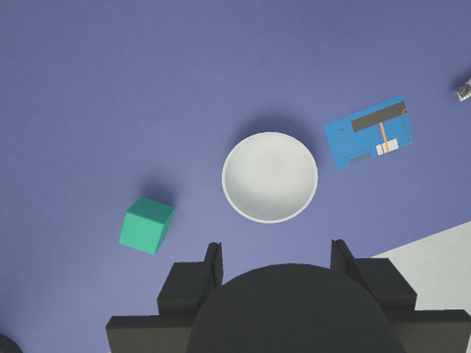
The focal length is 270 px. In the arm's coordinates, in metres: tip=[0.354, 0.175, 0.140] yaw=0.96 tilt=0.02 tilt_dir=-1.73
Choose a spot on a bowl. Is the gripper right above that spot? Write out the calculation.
Bowl: at (270, 177)
Where the gripper would land: (267, 173)
Error right in the image ≈ 0.003 m
Error up in the image ≈ -0.005 m
Image right, in the arm's axes = (cos(yaw), sin(yaw)) = (cos(0.96), sin(0.96)) = (0.574, 0.819)
Image up, in the arm's axes = (-sin(yaw), cos(yaw)) = (-0.819, 0.574)
Move = error right · image right + error up · image up = 0.003 · (0.574, 0.819) + (-0.005) · (-0.819, 0.574) = (0.006, 0.000) m
Target = tip + move = (0.354, 0.175) + (0.006, 0.000) = (0.360, 0.175) m
Length of the move = √(0.006² + 0.000²) = 0.006 m
Lined up (within 0.02 m)? 0.006 < 0.02, so yes
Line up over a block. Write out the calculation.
Block: at (146, 225)
Where the gripper would land: (267, 173)
Error right in the image ≈ -0.128 m
Error up in the image ≈ -0.043 m
Image right, in the arm's axes = (cos(yaw), sin(yaw)) = (cos(0.96), sin(0.96)) = (0.574, 0.819)
Image up, in the arm's axes = (-sin(yaw), cos(yaw)) = (-0.819, 0.574)
Move = error right · image right + error up · image up = -0.128 · (0.574, 0.819) + (-0.043) · (-0.819, 0.574) = (-0.038, -0.130) m
Target = tip + move = (0.354, 0.175) + (-0.038, -0.130) = (0.316, 0.045) m
Length of the move = √((-0.038)² + (-0.130)²) = 0.135 m
Already lined up (within 0.02 m)? 0.135 ≥ 0.02, so no
